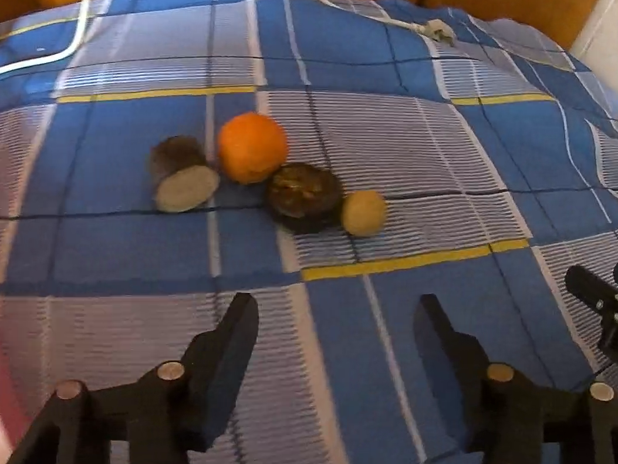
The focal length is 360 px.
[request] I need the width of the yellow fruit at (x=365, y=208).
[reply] ~0.025 metres
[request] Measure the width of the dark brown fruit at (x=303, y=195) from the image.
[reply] ~0.042 metres
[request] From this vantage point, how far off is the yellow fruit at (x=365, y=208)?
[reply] ~0.197 metres
